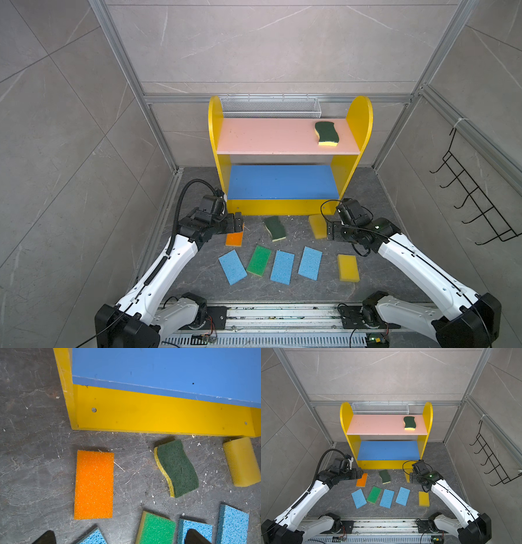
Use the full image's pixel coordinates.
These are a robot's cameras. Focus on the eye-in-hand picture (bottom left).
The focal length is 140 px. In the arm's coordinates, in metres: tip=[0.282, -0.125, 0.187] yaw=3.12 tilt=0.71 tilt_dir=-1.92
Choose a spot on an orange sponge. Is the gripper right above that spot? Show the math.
Orange sponge: pixel (94, 484)
Where the gripper would land: (98, 510)
Error right in the picture ≈ -0.008 m
Error up in the picture ≈ 0.042 m
Picture right, in the arm's axes = (cos(yaw), sin(yaw)) = (cos(3.12), sin(3.12)) = (-1.000, 0.022)
Picture up, in the arm's axes = (-sin(yaw), cos(yaw)) = (-0.022, -1.000)
Move = error right · picture right + error up · picture up = -0.008 · (-1.000, 0.022) + 0.042 · (-0.022, -1.000) = (0.007, -0.042) m
New position = tip + move = (0.282, -0.125) + (0.007, -0.042) = (0.289, -0.167) m
Length of the move = √(0.007² + (-0.042)²) = 0.043 m
Lined up (within 0.02 m)? 0.043 ≥ 0.02, so no
